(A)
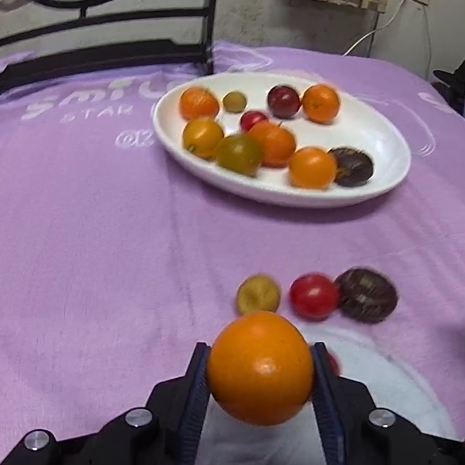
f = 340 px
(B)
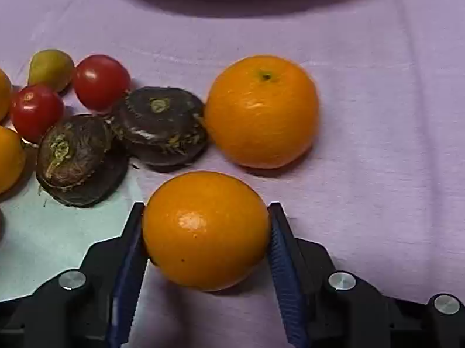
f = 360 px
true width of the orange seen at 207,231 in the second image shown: 38 mm
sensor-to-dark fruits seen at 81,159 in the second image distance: 141 mm
